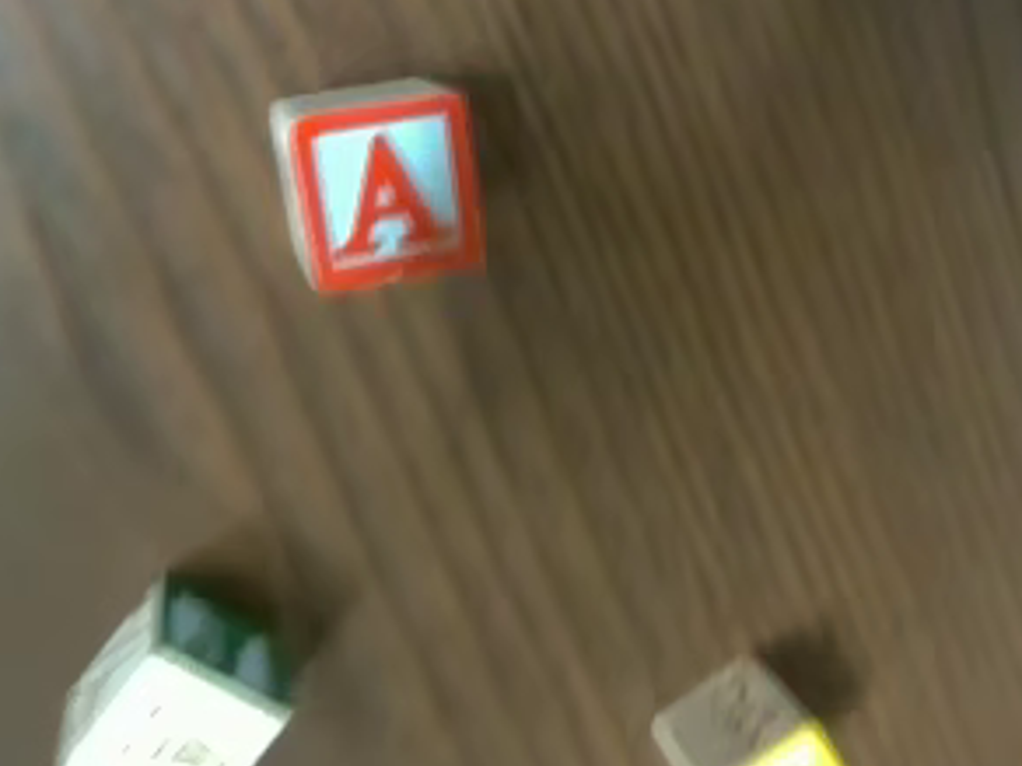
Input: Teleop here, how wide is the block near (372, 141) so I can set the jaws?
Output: ~3.2 cm.
